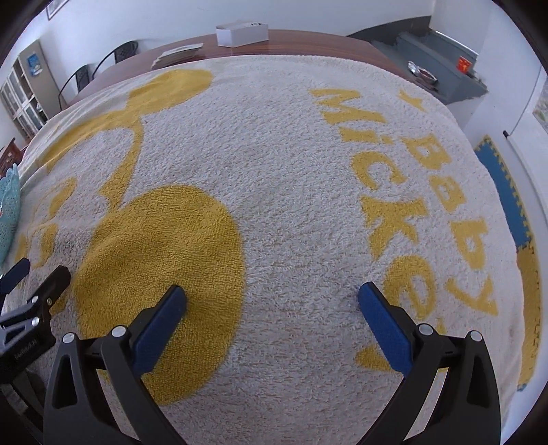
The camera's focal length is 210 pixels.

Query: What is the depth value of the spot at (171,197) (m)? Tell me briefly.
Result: It's 0.140m away.
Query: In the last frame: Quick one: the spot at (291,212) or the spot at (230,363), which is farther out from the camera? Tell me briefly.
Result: The spot at (291,212), by depth.
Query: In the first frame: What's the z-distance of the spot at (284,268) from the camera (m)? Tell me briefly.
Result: That's 0.116m.
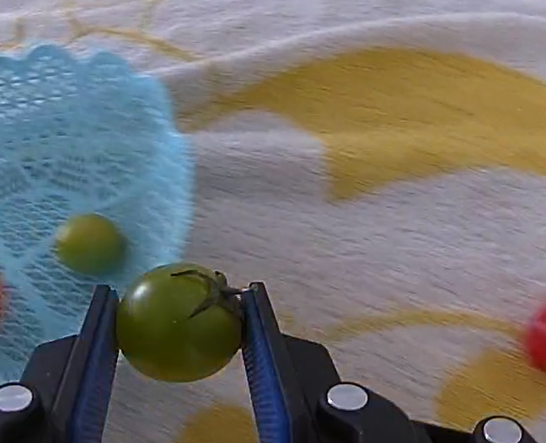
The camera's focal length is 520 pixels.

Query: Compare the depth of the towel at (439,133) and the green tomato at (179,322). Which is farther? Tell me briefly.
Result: The towel is further away.
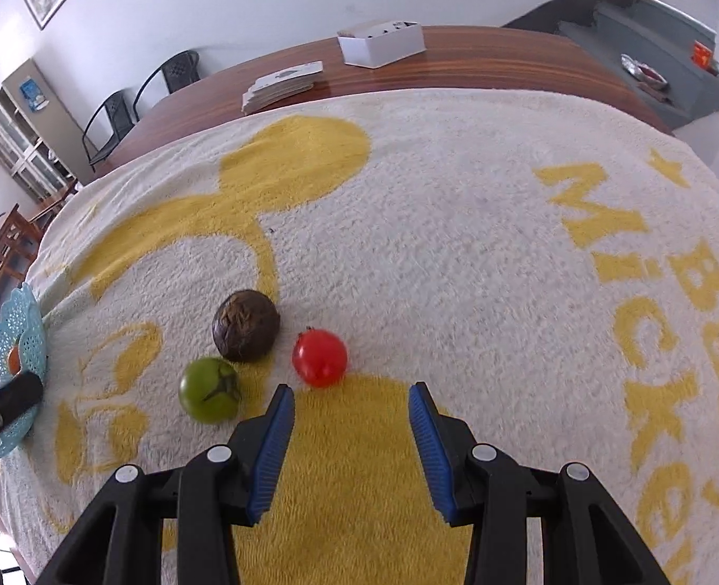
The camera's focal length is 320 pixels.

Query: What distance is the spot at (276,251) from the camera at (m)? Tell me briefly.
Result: About 0.207m.
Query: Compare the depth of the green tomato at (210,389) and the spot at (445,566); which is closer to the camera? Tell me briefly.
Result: It's the spot at (445,566).
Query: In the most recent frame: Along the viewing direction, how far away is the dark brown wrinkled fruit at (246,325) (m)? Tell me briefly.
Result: Around 0.156m.
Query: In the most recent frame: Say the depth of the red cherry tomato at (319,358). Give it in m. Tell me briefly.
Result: Depth: 0.141m.
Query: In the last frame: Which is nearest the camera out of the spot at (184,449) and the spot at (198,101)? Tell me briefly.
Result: The spot at (184,449) is nearer.
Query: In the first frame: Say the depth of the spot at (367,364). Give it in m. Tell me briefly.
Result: The depth is 0.088m.
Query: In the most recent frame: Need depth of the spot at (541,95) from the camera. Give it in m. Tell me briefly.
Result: Somewhere near 0.237m.
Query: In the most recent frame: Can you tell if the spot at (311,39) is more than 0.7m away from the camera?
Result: yes
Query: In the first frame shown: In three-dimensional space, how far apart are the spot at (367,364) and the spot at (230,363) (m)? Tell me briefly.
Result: Around 0.074m, point to point.
